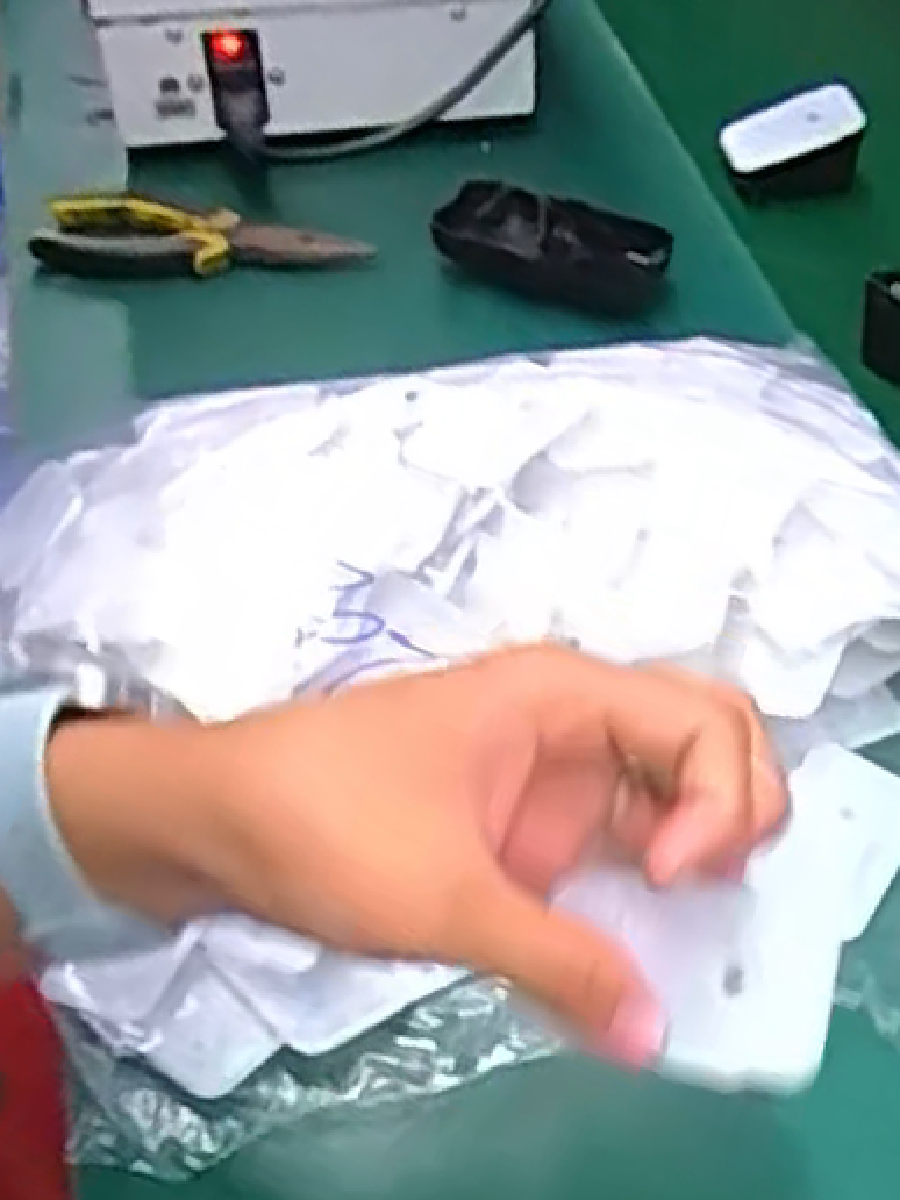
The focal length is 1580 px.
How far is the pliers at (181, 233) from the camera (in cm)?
75.5
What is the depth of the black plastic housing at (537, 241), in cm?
74.8
